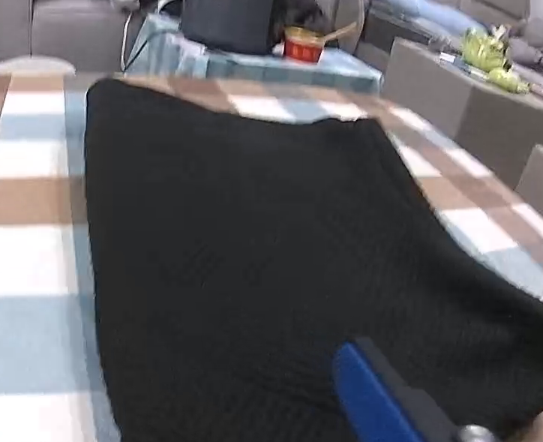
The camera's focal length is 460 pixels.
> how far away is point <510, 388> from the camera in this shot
22.0 cm
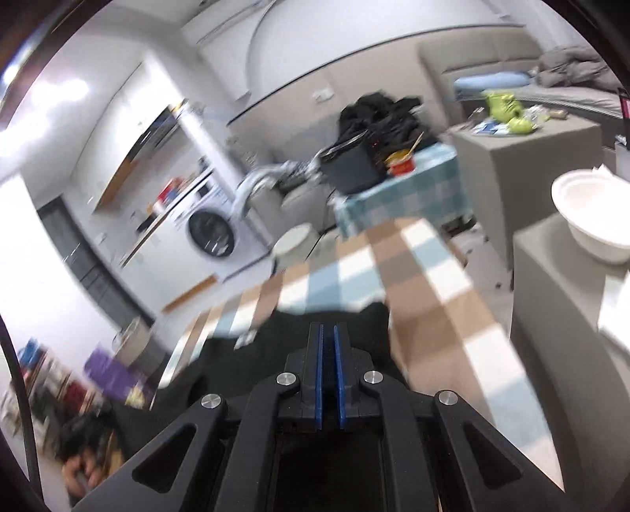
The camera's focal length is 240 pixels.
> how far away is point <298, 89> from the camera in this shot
194.3 cm
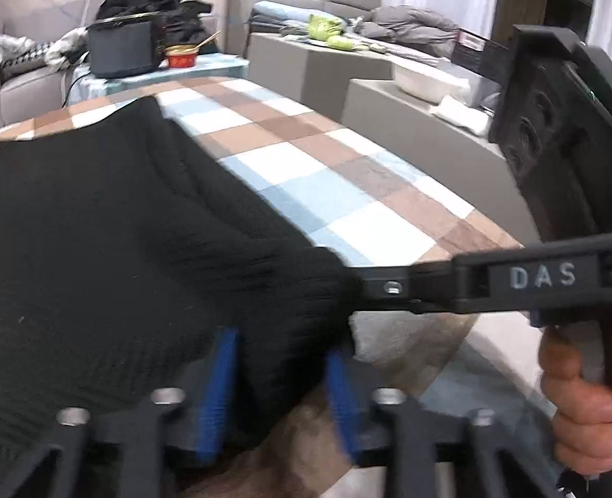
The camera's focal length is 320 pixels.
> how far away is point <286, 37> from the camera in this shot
89.0 cm
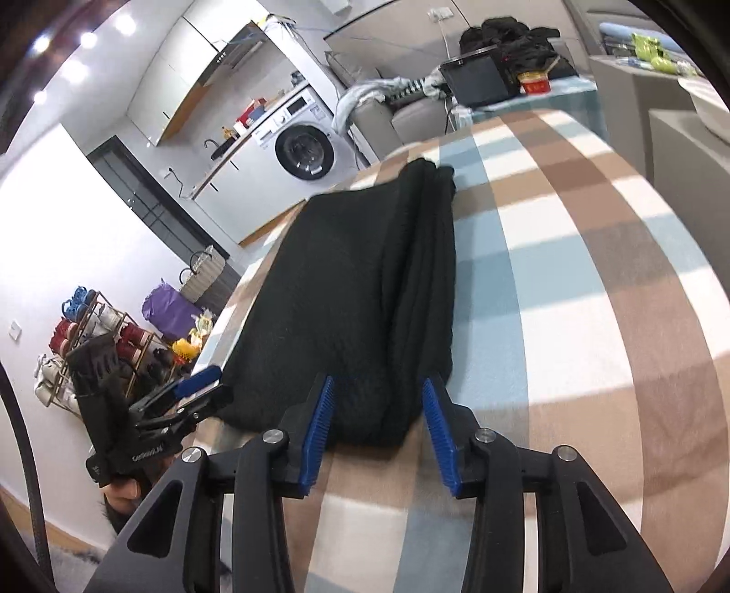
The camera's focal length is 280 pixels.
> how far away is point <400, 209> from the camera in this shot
25.8 cm
